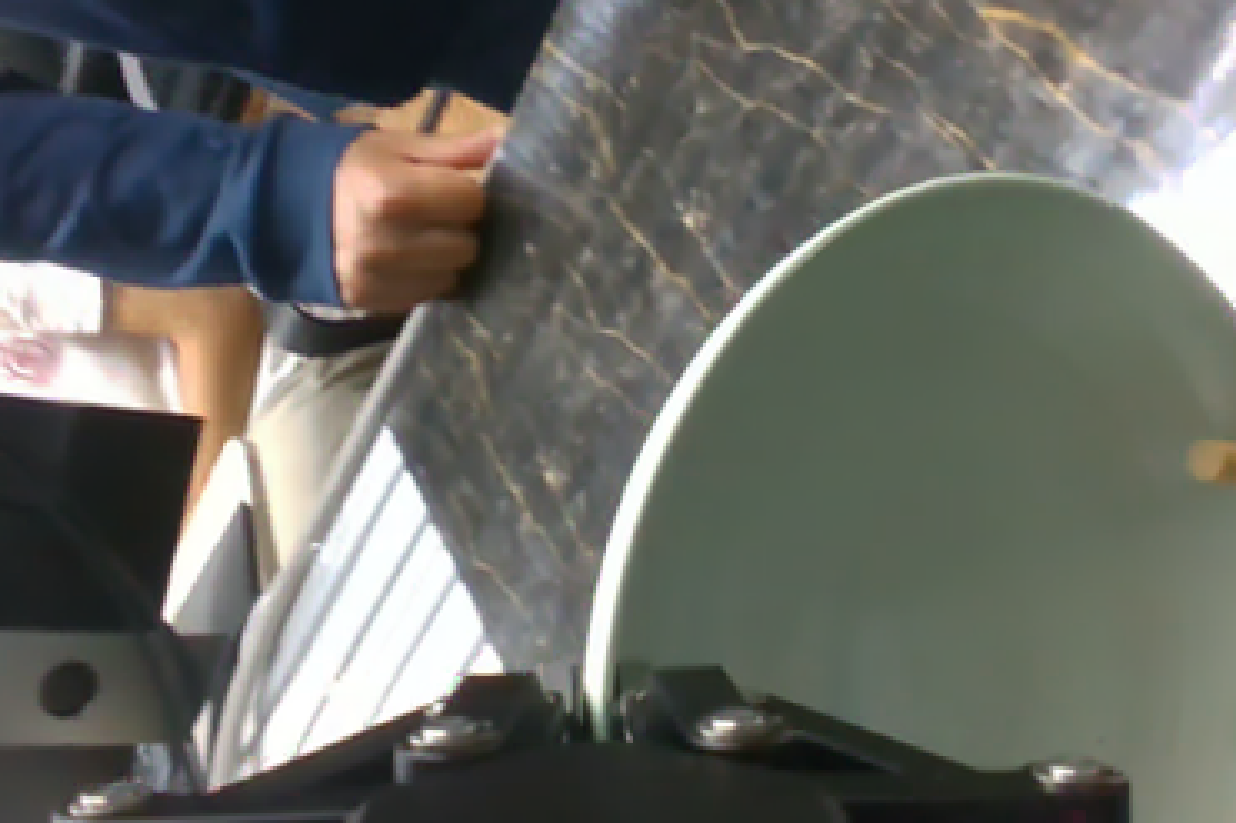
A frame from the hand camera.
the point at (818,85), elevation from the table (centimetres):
0
